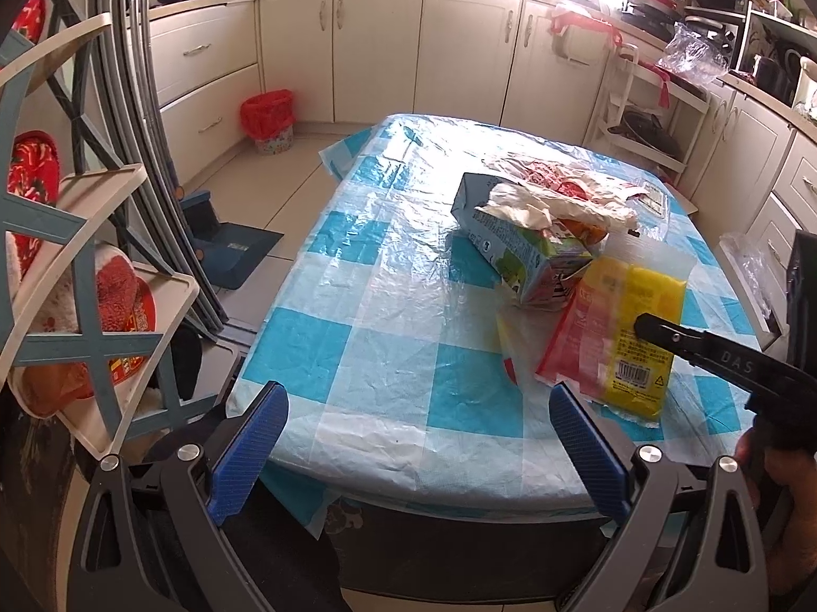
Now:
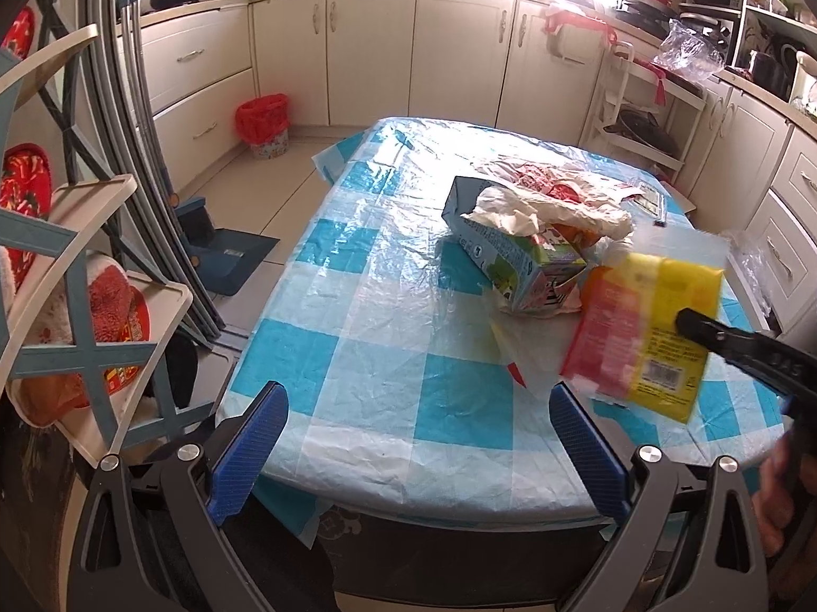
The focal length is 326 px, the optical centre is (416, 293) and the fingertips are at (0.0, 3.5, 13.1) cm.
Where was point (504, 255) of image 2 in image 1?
[512, 249]
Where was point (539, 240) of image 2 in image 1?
[546, 234]
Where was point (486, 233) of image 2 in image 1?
[494, 227]
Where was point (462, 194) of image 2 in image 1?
[471, 190]
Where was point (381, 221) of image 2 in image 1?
[392, 214]
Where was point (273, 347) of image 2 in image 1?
[286, 335]
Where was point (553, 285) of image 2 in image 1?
[560, 278]
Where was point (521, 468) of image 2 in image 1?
[531, 455]
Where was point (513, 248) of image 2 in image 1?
[521, 242]
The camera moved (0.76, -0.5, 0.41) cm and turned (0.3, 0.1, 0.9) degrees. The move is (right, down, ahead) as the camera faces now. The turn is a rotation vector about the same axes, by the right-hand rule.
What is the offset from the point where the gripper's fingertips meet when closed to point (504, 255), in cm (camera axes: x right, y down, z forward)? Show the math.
Same point in image 1: (512, 249)
Lens distortion: small
With the camera's turn undone = (512, 249) rotated by (-0.3, -0.1, -0.9) degrees = (511, 249)
Parallax in x = 511 - 504 = 7 px, too small to triangulate
Depth by eye ≈ 21.6 cm
Right of the camera ≈ 6.0 cm
Down from the camera ≈ -2.6 cm
From the fingertips = (right, down, depth) - fingertips = (6.0, -2.6, 21.6) - (0.0, 3.5, 13.1) = (6.0, -6.1, 8.5) cm
Would the fingertips close on that exact spot? no
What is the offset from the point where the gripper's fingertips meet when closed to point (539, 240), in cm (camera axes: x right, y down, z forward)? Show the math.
Same point in image 1: (546, 234)
Lens distortion: small
With the camera's turn undone = (546, 234) rotated by (-0.3, -0.1, -0.9) degrees = (544, 234)
Parallax in y = 234 - 240 = -6 px, too small to triangulate
Depth by eye ≈ 18.6 cm
Right of the camera ≈ 7.4 cm
Down from the camera ≈ -3.2 cm
From the fingertips = (right, down, depth) - fingertips = (7.4, -3.2, 18.6) - (0.0, 3.5, 13.1) = (7.4, -6.7, 5.5) cm
Would the fingertips close on that exact spot? no
